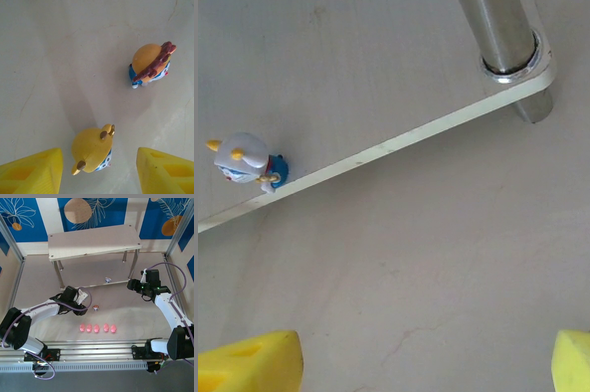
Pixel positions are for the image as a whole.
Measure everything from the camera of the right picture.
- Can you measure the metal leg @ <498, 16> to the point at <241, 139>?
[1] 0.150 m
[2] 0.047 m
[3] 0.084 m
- [1]
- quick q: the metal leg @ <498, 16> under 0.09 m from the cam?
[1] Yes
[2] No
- [2]
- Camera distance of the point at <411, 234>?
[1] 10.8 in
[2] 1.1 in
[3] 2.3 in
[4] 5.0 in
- [1]
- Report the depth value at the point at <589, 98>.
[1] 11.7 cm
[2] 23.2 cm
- [2]
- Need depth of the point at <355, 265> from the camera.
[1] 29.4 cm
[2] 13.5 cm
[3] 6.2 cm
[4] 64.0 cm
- [1]
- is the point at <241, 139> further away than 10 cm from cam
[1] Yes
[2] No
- [1]
